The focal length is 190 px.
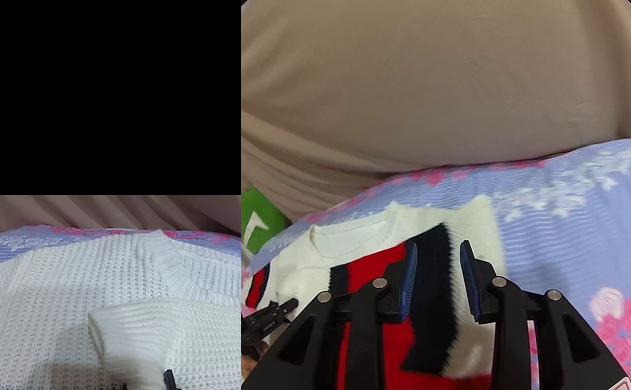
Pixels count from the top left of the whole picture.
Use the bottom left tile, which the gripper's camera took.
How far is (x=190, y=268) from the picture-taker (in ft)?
0.638

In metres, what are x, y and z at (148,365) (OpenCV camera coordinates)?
(0.017, 0.046, 0.114)

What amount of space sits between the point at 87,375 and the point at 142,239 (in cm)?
14.9

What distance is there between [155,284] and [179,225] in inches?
8.37

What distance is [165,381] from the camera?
0.350 feet

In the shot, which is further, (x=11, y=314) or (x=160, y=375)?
(x=11, y=314)

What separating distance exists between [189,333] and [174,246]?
0.362ft

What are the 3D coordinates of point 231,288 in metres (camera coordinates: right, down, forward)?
(0.119, -0.008, 0.186)

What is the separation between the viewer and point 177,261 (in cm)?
19.6

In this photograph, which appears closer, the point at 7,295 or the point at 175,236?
the point at 7,295

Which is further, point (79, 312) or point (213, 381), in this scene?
point (79, 312)

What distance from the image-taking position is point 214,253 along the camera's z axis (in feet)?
0.687

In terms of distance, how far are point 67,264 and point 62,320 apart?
66 millimetres

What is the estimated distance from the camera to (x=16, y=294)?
171 mm

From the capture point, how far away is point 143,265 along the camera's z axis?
18.7 cm

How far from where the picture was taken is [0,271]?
7.50 inches

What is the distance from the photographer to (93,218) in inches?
14.24
